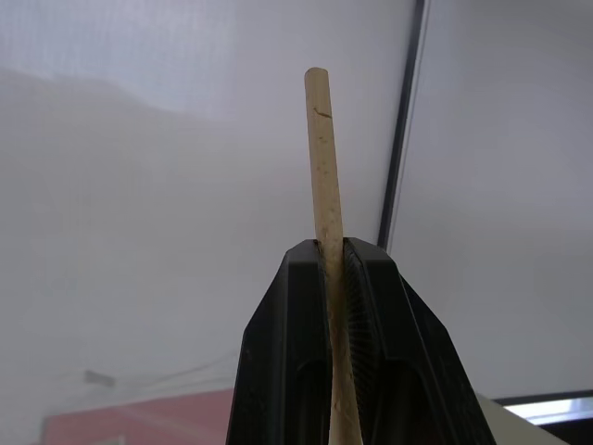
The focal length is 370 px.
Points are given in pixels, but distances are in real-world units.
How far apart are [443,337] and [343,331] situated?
0.092 ft

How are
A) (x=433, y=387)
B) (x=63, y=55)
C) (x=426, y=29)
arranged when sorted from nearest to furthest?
(x=433, y=387) → (x=63, y=55) → (x=426, y=29)

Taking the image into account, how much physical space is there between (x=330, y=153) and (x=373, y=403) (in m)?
0.065

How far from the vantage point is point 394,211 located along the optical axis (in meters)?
0.695

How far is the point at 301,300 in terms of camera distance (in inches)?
2.66

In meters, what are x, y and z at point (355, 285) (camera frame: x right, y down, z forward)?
(0.012, 0.013, 0.077)

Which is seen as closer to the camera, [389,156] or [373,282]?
[373,282]

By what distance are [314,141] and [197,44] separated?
19.64 inches

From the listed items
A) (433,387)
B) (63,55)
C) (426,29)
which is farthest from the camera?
(426,29)

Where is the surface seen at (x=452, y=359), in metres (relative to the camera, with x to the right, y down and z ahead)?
(0.026, 0.023, 0.062)

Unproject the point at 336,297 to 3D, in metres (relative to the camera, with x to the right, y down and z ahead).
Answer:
(0.010, 0.018, 0.089)

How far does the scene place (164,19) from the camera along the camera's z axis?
50.0cm

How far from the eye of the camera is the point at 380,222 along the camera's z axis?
696 millimetres

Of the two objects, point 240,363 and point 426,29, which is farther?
point 426,29

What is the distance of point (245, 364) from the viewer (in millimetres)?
62

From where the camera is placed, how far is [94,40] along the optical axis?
1.547 ft

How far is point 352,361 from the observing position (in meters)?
0.076

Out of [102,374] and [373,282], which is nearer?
[373,282]

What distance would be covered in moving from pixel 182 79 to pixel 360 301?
538mm

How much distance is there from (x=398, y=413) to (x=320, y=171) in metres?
0.063

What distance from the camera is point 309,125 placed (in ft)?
0.352

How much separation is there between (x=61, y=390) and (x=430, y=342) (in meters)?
0.615

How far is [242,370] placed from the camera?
0.061 m
